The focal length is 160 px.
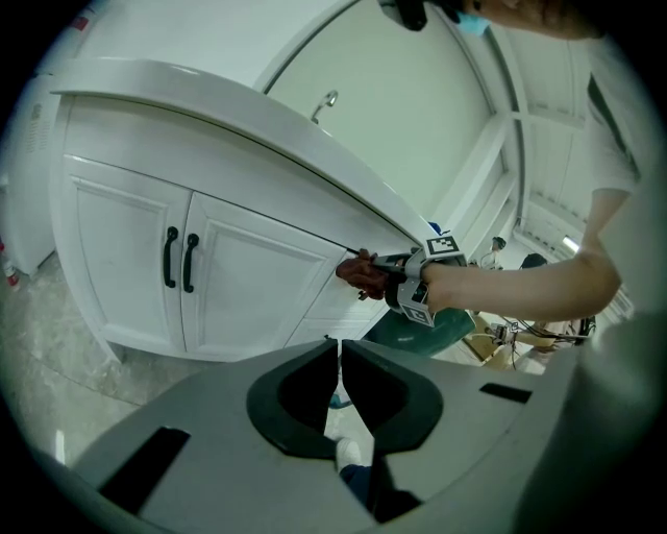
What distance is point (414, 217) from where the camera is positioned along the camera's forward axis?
298 mm

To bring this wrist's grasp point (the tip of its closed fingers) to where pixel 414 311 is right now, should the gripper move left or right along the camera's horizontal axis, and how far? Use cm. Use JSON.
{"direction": "right", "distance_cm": 12.2}

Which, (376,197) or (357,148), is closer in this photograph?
(376,197)

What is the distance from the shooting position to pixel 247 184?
0.19 metres

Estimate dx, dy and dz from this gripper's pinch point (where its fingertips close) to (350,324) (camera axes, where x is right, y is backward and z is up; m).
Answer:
(0.045, -0.433, -0.162)

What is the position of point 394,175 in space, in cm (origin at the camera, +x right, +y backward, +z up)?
(38.8, -93.0, 59.3)

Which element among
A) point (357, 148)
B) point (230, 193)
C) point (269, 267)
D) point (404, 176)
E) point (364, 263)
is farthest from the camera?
point (404, 176)

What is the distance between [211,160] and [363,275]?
34.0 centimetres

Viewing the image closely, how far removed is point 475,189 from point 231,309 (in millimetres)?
1915

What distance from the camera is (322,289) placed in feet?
1.23

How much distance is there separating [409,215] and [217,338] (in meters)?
0.55

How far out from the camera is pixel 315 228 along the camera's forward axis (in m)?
0.28

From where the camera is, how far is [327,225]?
0.934ft

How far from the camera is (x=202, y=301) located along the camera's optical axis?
0.872ft

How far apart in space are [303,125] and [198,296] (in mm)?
347

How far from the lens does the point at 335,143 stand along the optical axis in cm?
17.0

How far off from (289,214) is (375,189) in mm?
144

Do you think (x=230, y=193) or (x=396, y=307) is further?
(x=396, y=307)

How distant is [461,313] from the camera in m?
0.66

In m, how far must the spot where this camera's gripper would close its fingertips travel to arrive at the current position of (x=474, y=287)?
0.20

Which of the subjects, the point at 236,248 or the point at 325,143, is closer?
the point at 325,143

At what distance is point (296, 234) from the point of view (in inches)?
10.65

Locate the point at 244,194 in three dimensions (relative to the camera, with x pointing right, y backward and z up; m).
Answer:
(-0.133, -0.199, 0.103)

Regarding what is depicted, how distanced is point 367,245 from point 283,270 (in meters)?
0.19

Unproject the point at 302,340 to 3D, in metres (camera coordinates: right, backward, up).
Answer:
(-0.109, -0.483, -0.249)

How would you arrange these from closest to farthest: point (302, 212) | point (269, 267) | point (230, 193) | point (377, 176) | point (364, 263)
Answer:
point (230, 193) → point (377, 176) → point (302, 212) → point (269, 267) → point (364, 263)

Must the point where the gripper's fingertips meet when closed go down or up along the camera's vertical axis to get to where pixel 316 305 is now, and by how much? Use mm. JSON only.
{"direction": "down", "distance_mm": 52}
